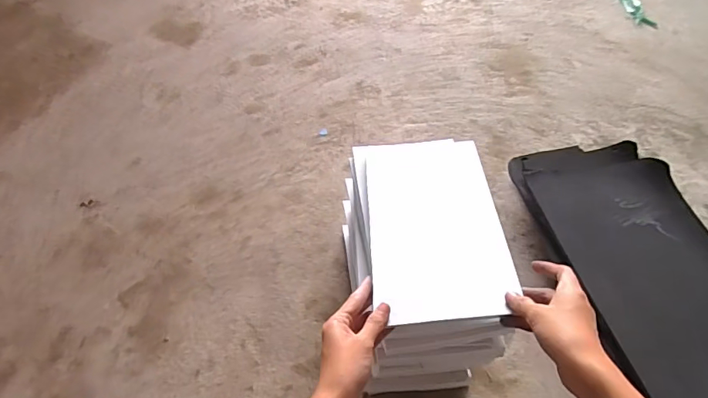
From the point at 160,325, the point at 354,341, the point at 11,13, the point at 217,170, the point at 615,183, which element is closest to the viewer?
the point at 354,341

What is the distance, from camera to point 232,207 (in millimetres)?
859

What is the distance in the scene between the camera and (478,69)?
109.1 centimetres

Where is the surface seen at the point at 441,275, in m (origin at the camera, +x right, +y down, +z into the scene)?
(0.095, 0.083, 0.500)

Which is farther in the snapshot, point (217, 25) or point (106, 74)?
point (217, 25)

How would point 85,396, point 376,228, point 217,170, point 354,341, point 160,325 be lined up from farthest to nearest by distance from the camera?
point 217,170 → point 160,325 → point 85,396 → point 376,228 → point 354,341

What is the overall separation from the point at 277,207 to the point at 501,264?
1.551ft

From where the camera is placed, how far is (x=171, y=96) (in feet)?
3.39

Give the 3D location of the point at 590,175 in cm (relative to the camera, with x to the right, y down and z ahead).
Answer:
(41.2, -4.1, 80.4)

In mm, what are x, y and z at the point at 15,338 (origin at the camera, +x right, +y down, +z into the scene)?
(-517, 212, 704)

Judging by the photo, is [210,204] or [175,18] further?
[175,18]

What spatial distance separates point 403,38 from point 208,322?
0.82 m

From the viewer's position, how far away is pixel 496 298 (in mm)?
467

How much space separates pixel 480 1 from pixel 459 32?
0.525ft

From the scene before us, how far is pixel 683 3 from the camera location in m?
1.25

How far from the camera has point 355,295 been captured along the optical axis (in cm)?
47.3

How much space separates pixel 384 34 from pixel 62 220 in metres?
0.83

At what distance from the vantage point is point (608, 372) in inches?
13.44

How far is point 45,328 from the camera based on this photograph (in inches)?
27.96

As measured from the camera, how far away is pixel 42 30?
46.15 inches

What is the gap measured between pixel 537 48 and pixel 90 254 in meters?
1.07

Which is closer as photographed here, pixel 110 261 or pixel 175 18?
pixel 110 261

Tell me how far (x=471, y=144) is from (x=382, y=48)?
0.58 m
